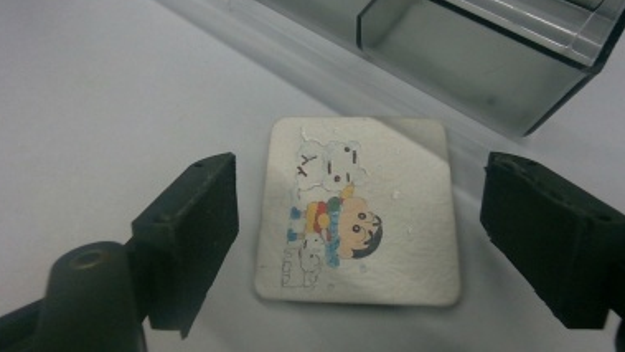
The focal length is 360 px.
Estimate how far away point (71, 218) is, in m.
0.118
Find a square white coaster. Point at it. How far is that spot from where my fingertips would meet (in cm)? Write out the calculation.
Where the fingertips would meet: pixel (355, 180), depth: about 11.2 cm
Square white coaster: pixel (358, 243), depth: about 10.4 cm
Ahead = object depth - fingertip depth = 10.4 - 11.2 = -0.8 cm
Right of the fingertips: about 0.0 cm
Down from the fingertips: about 1.8 cm
Straight-line distance = sqrt(ahead^2 + right^2 + down^2) = sqrt((-0.8)^2 + 0.0^2 + 1.8^2) = 2.0 cm
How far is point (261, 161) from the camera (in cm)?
12.2
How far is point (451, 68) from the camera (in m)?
0.106
